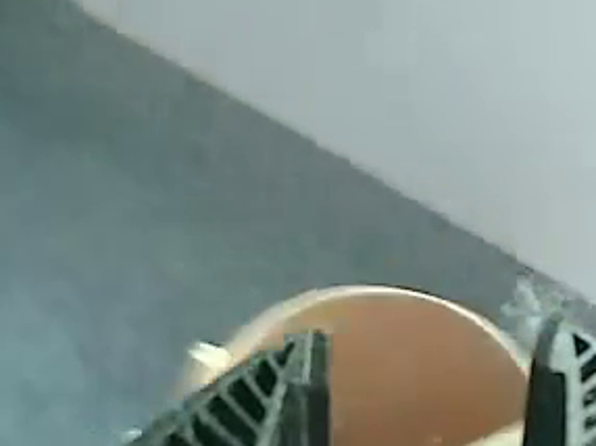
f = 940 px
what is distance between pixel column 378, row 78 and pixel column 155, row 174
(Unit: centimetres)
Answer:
14.9 centimeters
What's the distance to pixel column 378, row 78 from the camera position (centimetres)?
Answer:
58.9 centimeters
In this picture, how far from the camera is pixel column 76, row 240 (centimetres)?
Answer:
52.0 centimeters
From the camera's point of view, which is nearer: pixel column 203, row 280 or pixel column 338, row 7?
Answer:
pixel column 203, row 280
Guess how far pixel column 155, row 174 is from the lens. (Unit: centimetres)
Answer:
57.8 centimeters
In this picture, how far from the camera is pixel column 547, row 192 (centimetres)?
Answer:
54.2 centimeters
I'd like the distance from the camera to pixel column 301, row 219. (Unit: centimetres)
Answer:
55.9 centimeters
